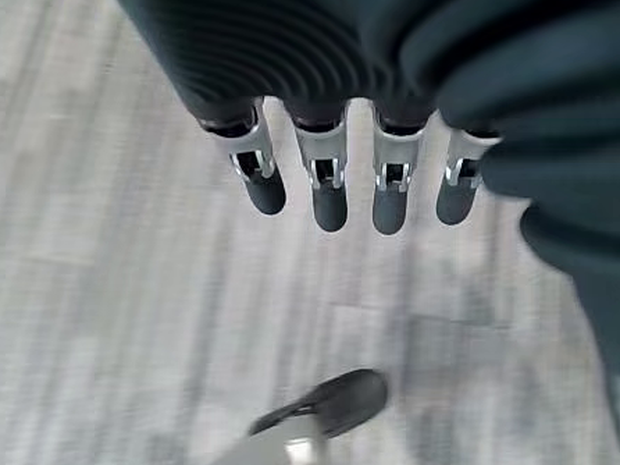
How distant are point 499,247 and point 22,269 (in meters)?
0.586

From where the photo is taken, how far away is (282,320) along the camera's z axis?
1.798 feet

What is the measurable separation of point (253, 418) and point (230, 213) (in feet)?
0.843

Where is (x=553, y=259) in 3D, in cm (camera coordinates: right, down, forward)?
(4.2, 0.4, 7.0)

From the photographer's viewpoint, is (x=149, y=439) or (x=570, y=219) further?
(x=149, y=439)

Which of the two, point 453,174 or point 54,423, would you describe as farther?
point 54,423

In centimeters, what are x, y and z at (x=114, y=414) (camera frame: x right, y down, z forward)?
(-22.5, 21.3, 52.8)

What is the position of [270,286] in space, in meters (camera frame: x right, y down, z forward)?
(-0.049, 0.068, 0.557)

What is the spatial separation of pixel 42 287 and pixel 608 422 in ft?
2.308

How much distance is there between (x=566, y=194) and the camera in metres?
0.061

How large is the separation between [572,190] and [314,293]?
49.6 cm

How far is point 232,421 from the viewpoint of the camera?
0.526m

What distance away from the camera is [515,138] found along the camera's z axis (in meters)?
0.066

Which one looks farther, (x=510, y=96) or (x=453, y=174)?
(x=453, y=174)

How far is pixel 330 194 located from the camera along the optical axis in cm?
18.4

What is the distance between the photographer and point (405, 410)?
495mm

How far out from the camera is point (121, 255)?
57.5 cm

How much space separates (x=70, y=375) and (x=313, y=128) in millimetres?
523

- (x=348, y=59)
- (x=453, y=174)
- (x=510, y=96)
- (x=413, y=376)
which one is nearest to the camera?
(x=510, y=96)

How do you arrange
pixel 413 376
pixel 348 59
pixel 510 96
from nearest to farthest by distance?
pixel 510 96
pixel 348 59
pixel 413 376

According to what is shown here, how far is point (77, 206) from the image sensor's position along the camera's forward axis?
589 mm

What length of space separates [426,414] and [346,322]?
0.482 feet

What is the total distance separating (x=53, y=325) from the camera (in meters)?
0.557
